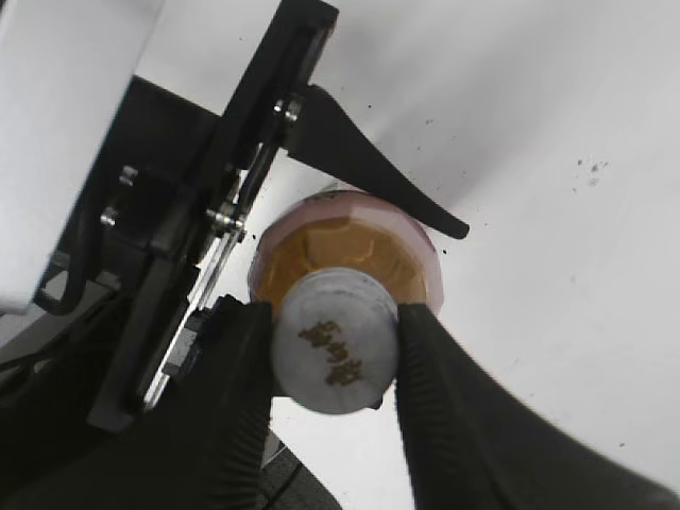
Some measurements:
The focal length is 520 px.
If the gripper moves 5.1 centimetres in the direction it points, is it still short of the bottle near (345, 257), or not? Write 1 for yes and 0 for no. 0
